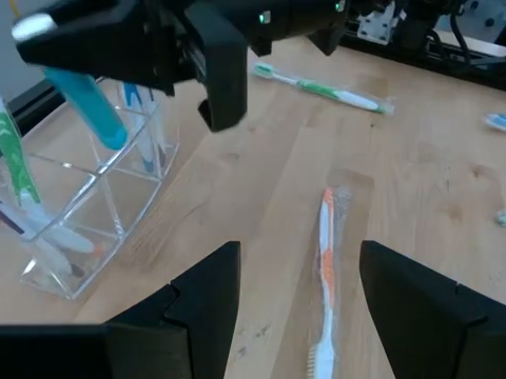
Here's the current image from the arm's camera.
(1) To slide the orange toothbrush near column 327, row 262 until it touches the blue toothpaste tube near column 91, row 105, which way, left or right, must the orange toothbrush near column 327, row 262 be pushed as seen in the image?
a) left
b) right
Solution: a)
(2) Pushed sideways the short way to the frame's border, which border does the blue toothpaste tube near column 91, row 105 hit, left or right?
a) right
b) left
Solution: b)
